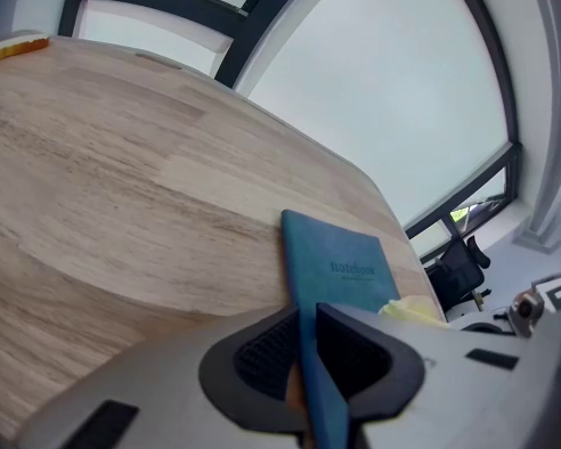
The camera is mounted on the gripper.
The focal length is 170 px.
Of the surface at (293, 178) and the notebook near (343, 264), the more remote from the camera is the surface at (293, 178).
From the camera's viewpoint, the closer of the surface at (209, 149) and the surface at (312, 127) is the surface at (209, 149).
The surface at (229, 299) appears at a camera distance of 10 cm.
